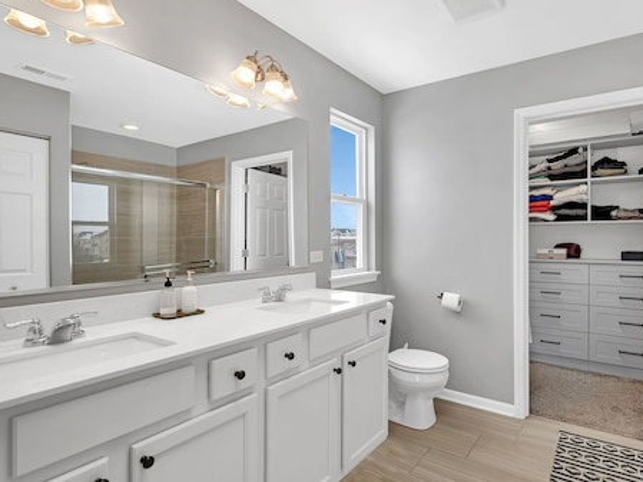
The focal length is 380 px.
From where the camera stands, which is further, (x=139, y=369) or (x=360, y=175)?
(x=360, y=175)

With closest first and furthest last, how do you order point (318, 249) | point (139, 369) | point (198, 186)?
point (139, 369)
point (198, 186)
point (318, 249)

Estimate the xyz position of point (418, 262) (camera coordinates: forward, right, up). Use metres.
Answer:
(3.01, 0.80, -0.17)

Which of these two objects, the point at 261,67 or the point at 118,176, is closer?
the point at 118,176

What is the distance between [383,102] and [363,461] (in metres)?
2.67

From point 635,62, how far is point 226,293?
272 cm

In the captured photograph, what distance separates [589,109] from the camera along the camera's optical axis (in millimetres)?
2265

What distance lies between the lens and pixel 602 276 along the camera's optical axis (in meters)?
3.16

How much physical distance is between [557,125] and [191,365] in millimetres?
3949

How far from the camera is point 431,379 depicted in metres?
2.35

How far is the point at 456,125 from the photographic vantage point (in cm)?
279

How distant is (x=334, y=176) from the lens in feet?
9.26

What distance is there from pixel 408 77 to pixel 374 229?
121cm

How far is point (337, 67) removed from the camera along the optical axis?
8.91ft

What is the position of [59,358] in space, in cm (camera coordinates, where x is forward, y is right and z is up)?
(132, -83, -37)

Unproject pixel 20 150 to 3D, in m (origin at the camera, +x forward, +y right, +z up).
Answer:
(1.40, -1.00, 0.31)

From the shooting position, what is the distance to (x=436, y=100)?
2893 mm

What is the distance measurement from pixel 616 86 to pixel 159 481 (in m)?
2.99

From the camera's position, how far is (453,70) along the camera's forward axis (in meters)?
2.69

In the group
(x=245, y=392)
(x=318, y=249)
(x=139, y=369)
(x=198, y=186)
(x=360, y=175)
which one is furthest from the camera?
(x=360, y=175)

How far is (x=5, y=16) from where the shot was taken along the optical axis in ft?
4.49

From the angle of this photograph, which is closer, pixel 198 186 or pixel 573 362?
pixel 198 186

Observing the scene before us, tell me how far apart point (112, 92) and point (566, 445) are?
9.76 ft
